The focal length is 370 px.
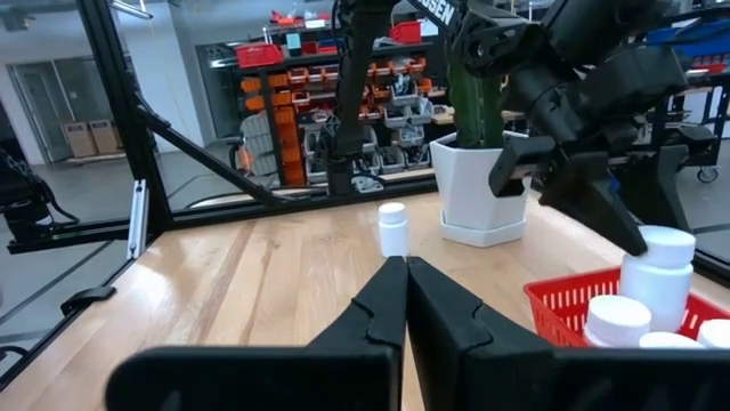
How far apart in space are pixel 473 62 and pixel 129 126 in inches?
23.50

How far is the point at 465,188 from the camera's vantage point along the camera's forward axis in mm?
493

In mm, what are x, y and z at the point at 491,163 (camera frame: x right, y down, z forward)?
(158, -55, 466)

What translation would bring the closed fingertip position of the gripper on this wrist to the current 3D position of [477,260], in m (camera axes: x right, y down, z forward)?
(0.135, 0.052, 0.373)

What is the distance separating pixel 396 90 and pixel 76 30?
4.428 m

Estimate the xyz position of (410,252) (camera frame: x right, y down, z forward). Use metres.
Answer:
(0.062, 0.065, 0.524)

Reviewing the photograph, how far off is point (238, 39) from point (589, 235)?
15.834ft

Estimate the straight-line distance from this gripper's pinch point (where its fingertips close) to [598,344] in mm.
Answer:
231

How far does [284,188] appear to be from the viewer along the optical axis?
0.842m

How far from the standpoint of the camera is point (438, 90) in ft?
8.144

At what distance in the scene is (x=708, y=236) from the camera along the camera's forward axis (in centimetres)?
201.7

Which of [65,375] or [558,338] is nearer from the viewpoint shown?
[558,338]

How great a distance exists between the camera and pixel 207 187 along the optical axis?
3.394 m

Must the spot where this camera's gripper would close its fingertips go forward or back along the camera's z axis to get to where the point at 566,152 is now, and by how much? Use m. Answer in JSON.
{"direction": "forward", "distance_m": 0.169}

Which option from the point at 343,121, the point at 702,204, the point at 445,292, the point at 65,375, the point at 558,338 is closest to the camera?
the point at 445,292

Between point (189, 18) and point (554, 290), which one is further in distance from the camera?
point (189, 18)

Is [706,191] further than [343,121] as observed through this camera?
Yes

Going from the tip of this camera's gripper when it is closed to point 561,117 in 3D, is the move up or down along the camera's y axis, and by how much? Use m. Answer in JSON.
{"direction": "up", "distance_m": 0.093}

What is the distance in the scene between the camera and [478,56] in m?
0.376

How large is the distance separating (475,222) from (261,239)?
13.86 inches

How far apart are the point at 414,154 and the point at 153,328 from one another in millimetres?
2185

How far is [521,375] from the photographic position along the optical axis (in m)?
0.040

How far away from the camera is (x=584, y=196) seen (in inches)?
10.99

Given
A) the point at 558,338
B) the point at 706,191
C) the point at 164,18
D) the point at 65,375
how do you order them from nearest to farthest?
the point at 558,338 → the point at 65,375 → the point at 706,191 → the point at 164,18

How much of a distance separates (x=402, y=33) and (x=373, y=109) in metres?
0.507

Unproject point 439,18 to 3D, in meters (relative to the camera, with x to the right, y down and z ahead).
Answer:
(0.083, -0.211, 0.412)

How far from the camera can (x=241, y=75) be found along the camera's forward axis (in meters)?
2.678
